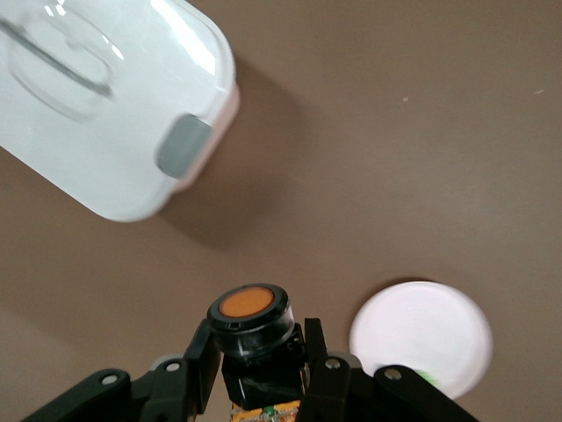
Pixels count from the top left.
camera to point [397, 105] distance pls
roughly 0.461 meters
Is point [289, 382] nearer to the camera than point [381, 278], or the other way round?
point [289, 382]
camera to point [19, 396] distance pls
roughly 0.587 meters
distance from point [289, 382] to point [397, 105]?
roughly 0.420 meters
